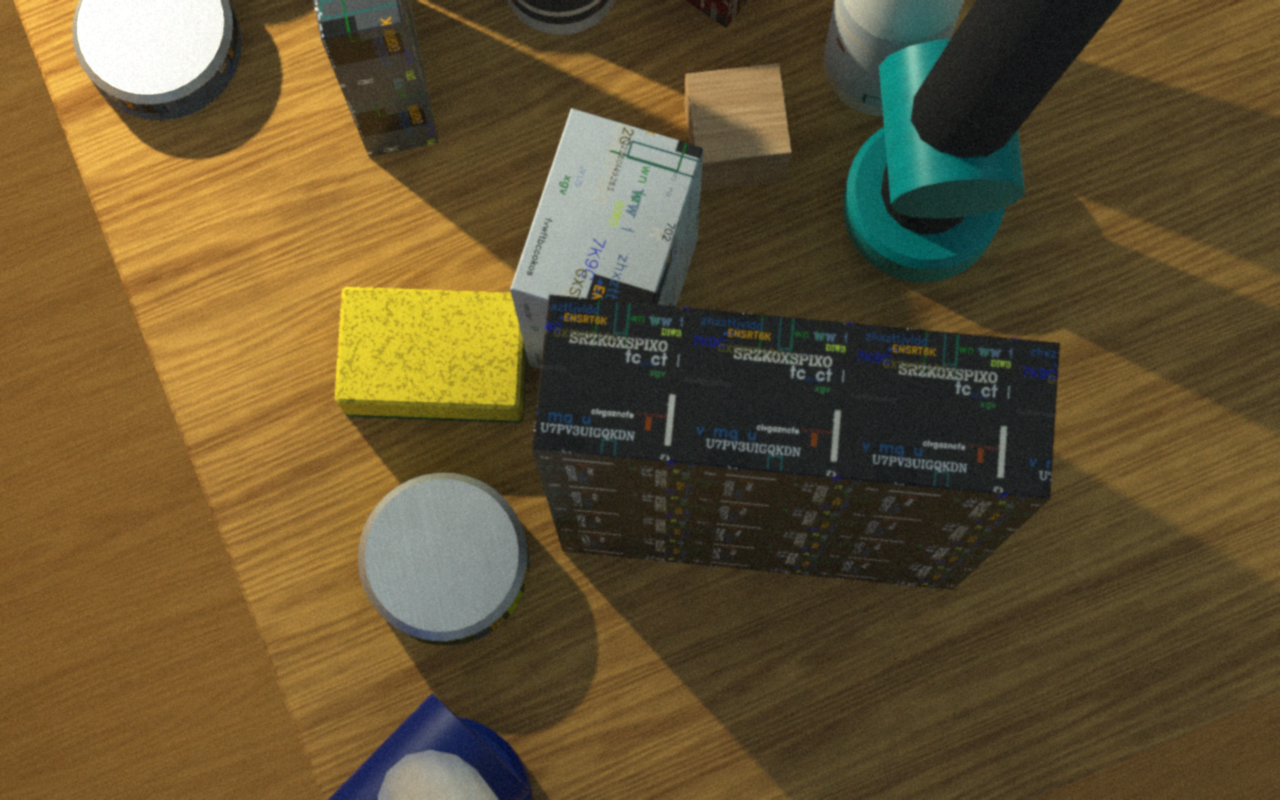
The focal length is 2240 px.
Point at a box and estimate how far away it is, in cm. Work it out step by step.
Pixel: (789, 441)
Opposite edges: (535, 421), (1051, 470)
Apparent size = √((1051 − 535)² + (470 − 421)²) = 518 px
Actual size ≈ 20.1 cm
Depth = focal length × actual size ÷ apparent size = 2240 × 20.1 ÷ 518 = 86.9 cm
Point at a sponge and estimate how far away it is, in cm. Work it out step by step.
Pixel: (430, 355)
Opposite edges: (338, 351), (525, 358)
Apparent size = √((525 − 338)² + (358 − 351)²) = 187 px
Actual size ≈ 9.5 cm
Depth = focal length × actual size ÷ apparent size = 2240 × 9.5 ÷ 187 = 113.8 cm
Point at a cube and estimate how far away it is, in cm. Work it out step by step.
Pixel: (739, 125)
Opposite edges: (731, 69), (744, 185)
Apparent size = √((744 − 731)² + (185 − 69)²) = 117 px
Actual size ≈ 6.3 cm
Depth = focal length × actual size ÷ apparent size = 2240 × 6.3 ÷ 117 = 120.6 cm
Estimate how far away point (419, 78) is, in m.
1.104
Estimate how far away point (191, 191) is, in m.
1.196
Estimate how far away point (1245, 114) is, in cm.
120.0
